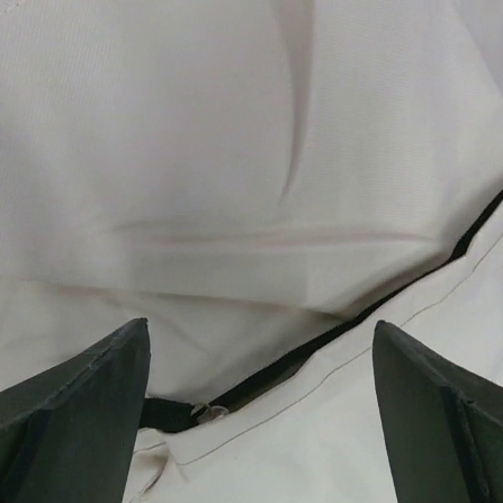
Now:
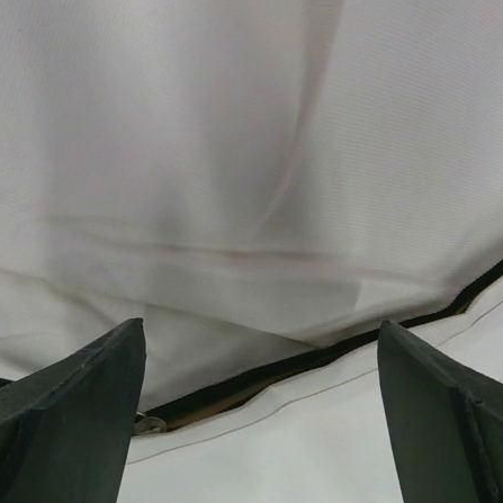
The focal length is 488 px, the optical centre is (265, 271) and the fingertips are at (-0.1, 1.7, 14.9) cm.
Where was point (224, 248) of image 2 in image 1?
[253, 231]
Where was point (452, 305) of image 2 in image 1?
[452, 256]
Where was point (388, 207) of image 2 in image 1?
[382, 176]
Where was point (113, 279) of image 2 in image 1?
[160, 276]
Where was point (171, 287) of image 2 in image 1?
[211, 277]
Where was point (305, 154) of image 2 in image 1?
[306, 138]
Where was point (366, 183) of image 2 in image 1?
[359, 157]
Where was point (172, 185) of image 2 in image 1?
[199, 176]
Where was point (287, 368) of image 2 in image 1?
[322, 341]
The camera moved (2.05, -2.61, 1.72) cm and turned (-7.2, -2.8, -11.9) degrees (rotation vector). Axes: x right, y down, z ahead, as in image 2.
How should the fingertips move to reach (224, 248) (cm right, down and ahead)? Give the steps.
In image 1: (253, 231)
Lens distortion: small
With the camera's turn undone = (253, 231) rotated by (7.2, 2.8, 11.9) degrees = (292, 170)
Shift in y = 170 − 248 = -78 px
Pixels from centre = 170 − 271 = -101 px
Depth = (focal length × move down − pixels from centre × move ahead) / shift = (488 × (-2.61) − (-101) × 1.72) / (-78) = (-1273.68 − (-173.72)) / (-78) = -1099.96 / (-78) = 14.1 cm
Right of the camera = (x − centre x) × depth / focal length = (224 − 265) × 14.1 / 488 = -1.2 cm
Down from the camera = (y − centre y) × depth / focal length = (248 − 271) × 14.1 / 488 = -0.7 cm
From the fingertips = (right, down, depth) − fingertips = (-1.2, -0.7, 14.1) − (-0.1, 1.7, 14.9) = (-1.1, -2.4, -0.8) cm
Would closing now pinch that exact spot? no
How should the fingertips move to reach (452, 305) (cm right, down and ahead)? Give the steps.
In image 1: (452, 256)
Lens distortion: small
With the camera's turn undone = (452, 256) rotated by (7.2, 2.8, 11.9) degrees = (487, 236)
Shift in y = 236 − 305 = -69 px
Pixels from centre = 236 − 271 = -35 px
Depth = (focal length × move down − pixels from centre × move ahead) / shift = (488 × (-2.61) − (-35) × 1.72) / (-69) = (-1273.68 − (-60.2)) / (-69) = -1213.48 / (-69) = 17.6 cm
Right of the camera = (x − centre x) × depth / focal length = (452 − 265) × 17.6 / 488 = 6.7 cm
Down from the camera = (y − centre y) × depth / focal length = (305 − 271) × 17.6 / 488 = 1.2 cm
From the fingertips = (right, down, depth) − fingertips = (6.7, 1.2, 17.6) − (-0.1, 1.7, 14.9) = (6.8, -0.5, 2.7) cm
Would closing now pinch that exact spot? no
